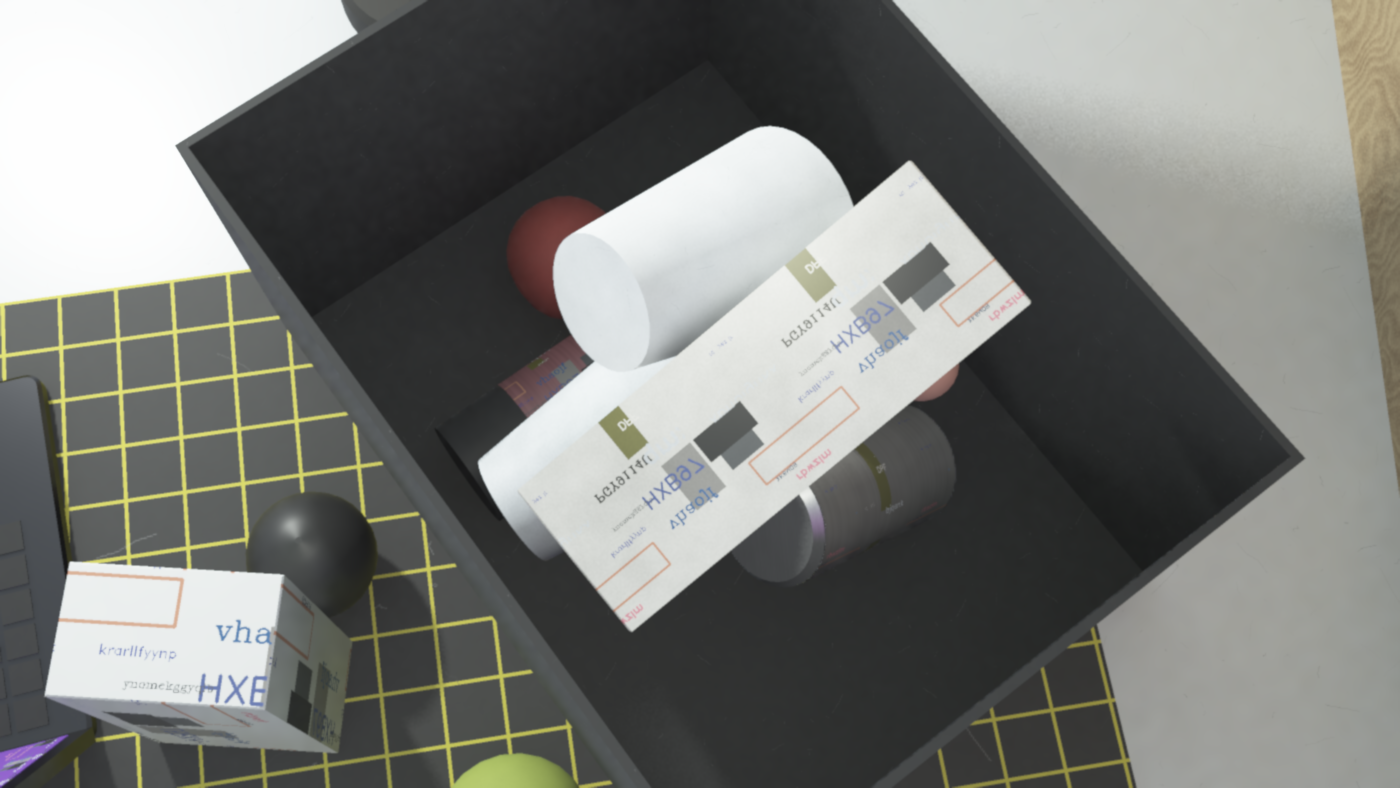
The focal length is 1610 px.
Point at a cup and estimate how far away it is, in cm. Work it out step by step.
Location: (694, 247)
Endpoints: (568, 327), (836, 172)
Size in the image = √((836 − 568)² + (327 − 172)²) = 310 px
Real size ≈ 13.3 cm
Depth = focal length × real size ÷ size in the image = 1610 × 13.3 ÷ 310 = 69.1 cm
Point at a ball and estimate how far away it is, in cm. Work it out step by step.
Location: (316, 548)
Endpoints: (260, 516), (372, 578)
Size in the image = √((372 − 260)² + (578 − 516)²) = 128 px
Real size ≈ 6.4 cm
Depth = focal length × real size ÷ size in the image = 1610 × 6.4 ÷ 128 = 80.5 cm
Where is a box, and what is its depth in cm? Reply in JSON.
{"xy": [200, 657], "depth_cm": 68.5}
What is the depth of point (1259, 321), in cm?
92.3
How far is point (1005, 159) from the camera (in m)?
0.722
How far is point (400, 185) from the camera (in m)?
0.850
